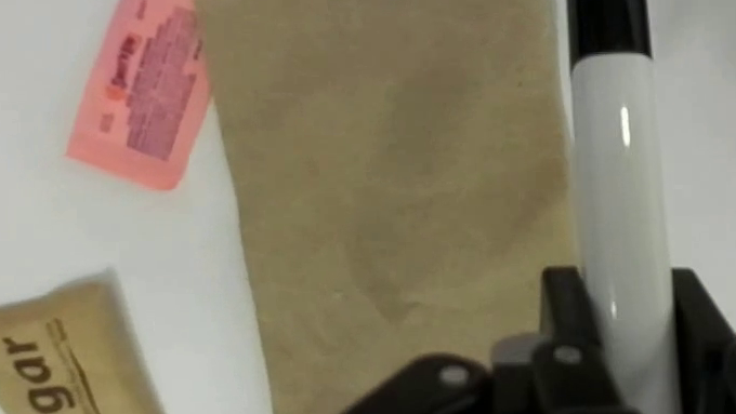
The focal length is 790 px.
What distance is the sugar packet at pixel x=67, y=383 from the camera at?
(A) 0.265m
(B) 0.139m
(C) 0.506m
A
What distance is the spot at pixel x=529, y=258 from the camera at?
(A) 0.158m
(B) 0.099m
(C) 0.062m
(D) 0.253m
D
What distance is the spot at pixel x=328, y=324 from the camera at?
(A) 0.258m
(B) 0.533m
A
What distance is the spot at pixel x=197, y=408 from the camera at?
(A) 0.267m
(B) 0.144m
A
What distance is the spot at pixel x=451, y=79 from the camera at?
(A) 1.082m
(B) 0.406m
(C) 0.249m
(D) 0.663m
C
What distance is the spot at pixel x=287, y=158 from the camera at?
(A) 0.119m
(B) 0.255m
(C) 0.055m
B
